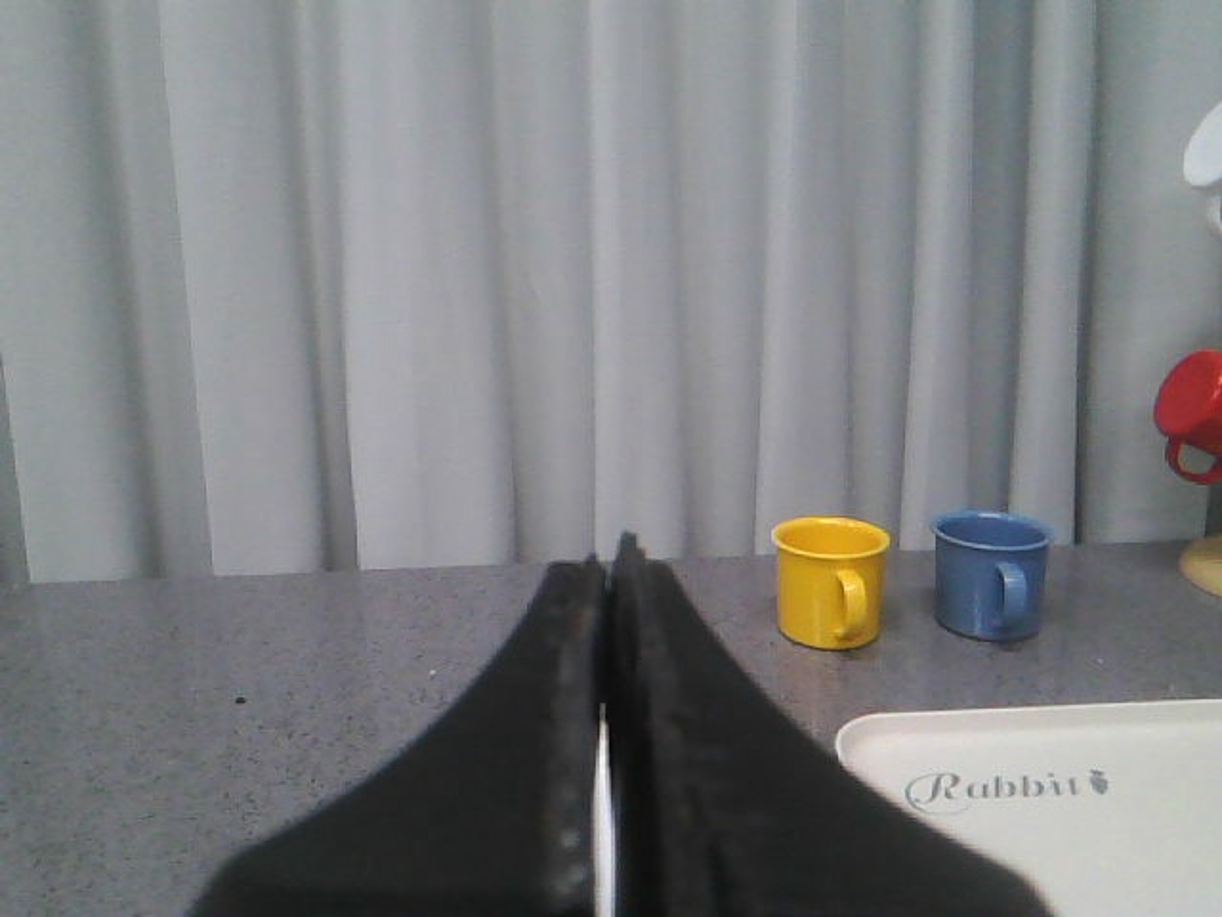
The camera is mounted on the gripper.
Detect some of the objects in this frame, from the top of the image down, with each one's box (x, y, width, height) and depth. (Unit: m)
1. gray curtain: [0, 0, 1222, 581], 0.750 m
2. blue mug: [932, 510, 120, 132], 0.606 m
3. yellow mug: [771, 516, 119, 134], 0.596 m
4. white tray: [836, 699, 386, 218], 0.436 m

